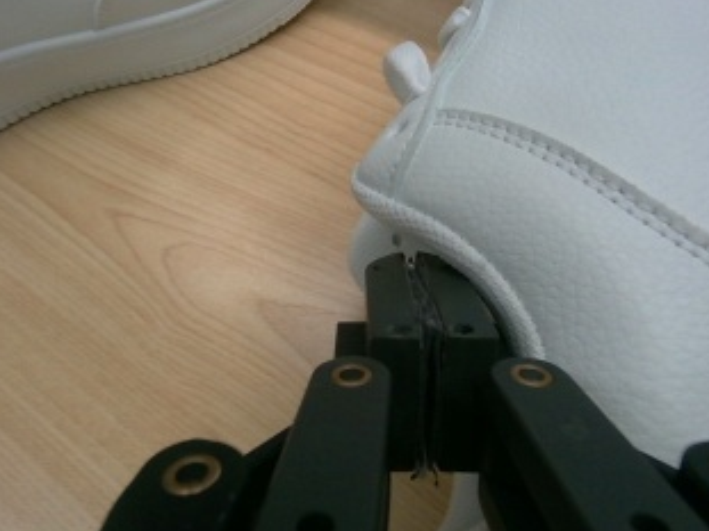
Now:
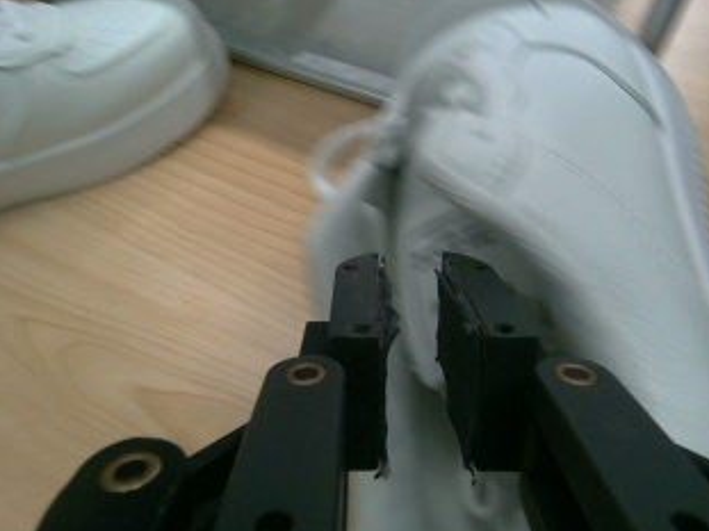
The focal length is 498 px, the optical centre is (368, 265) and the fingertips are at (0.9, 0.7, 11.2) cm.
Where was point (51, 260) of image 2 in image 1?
[144, 151]
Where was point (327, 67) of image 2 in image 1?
out of view
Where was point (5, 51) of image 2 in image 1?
out of view
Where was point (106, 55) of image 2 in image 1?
out of view
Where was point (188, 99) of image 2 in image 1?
out of view
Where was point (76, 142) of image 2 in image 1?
[176, 13]
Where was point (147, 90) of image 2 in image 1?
out of view
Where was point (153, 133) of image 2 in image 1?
[254, 12]
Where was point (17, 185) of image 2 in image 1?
[104, 62]
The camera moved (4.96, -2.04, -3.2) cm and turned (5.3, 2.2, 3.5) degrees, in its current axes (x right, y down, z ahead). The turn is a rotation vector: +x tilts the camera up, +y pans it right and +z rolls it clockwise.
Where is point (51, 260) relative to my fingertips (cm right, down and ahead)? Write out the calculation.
In image 1: (144, 151)
Lens distortion: small
Corrected for the turn = (144, 151) rotated by (-5.3, -2.2, -3.5) degrees = (119, 211)
Shift in x = 119 - 51 = 68 px
Pixels from centre = 119 - 368 = -249 px
Depth = (focal length × move right - pixels from centre × move ahead) / shift = (498 × 4.96 - (-249) × (-3.2)) / 68 = (2470.08 - 796.8) / 68 = 1673.28 / 68 = 24.6 cm
Right of the camera ≈ -15.8 cm
Down from the camera ≈ -0.3 cm
Offset = (right, down, depth) - fingertips = (-15.8, -0.3, 24.6) - (0.9, 0.7, 11.2) = (-16.7, -1.0, 13.4) cm
Between the fingers? no
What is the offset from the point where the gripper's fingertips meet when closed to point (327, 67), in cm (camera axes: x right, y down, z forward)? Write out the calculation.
In image 1: out of view, so can't triangulate
Depth by eye ≈ 31.5 cm
Right of the camera ≈ -2.6 cm
Down from the camera ≈ -12.7 cm
Offset = (right, down, depth) - fingertips = (-2.6, -12.7, 31.5) - (0.9, 0.7, 11.2) = (-3.5, -13.4, 20.3) cm
Between the fingers? no
